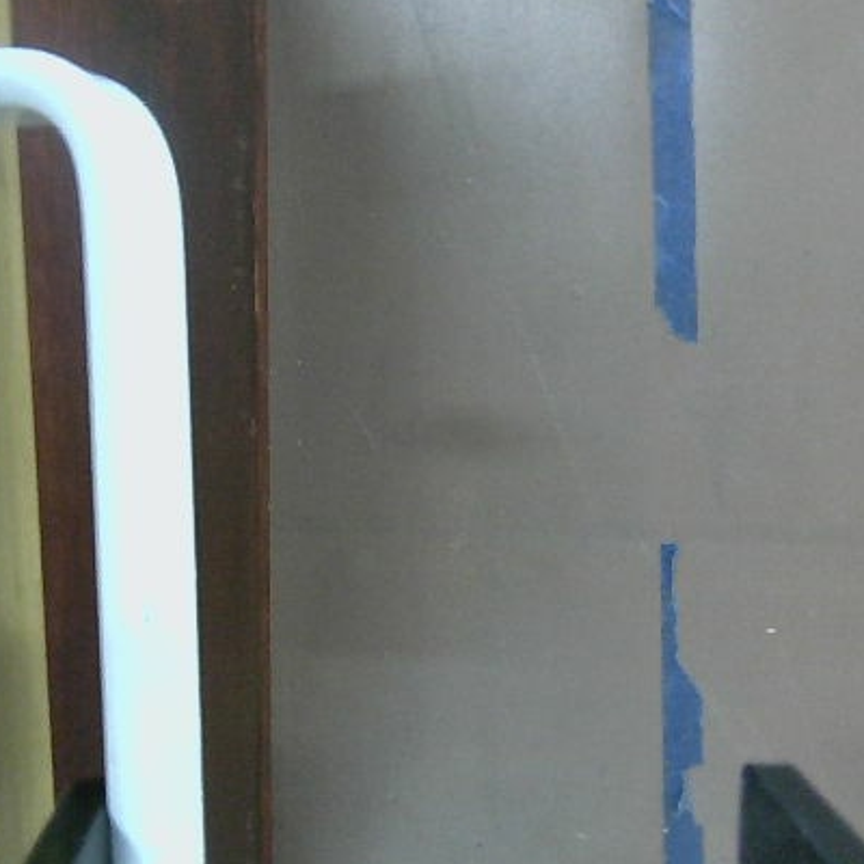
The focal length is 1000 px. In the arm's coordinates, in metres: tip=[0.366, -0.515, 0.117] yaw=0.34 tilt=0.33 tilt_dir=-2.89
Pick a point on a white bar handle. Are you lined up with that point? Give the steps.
White bar handle: pixel (1, 85)
Going straight down, the gripper lands at: (543, 618)
Gap right in the picture ≈ -0.047 m
Gap up in the picture ≈ 0.108 m
Picture right, in the arm's axes = (cos(yaw), sin(yaw)) = (cos(0.34), sin(0.34)) = (0.943, 0.333)
Picture up, in the arm's axes = (-sin(yaw), cos(yaw)) = (-0.333, 0.943)
Move = gap right · picture right + gap up · picture up = -0.047 · (0.943, 0.333) + 0.108 · (-0.333, 0.943) = (-0.080, 0.086) m
New position = tip + move = (0.366, -0.515) + (-0.080, 0.086) = (0.286, -0.429) m
Length of the move = √((-0.080)² + 0.086²) = 0.117 m
Lined up (within 0.02 m)? 0.117 ≥ 0.02, so no
